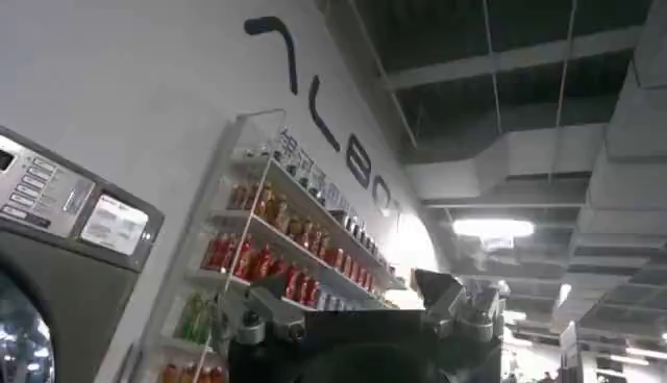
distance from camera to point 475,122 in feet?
16.2

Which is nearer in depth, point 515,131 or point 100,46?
point 100,46

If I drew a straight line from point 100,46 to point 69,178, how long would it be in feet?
4.2

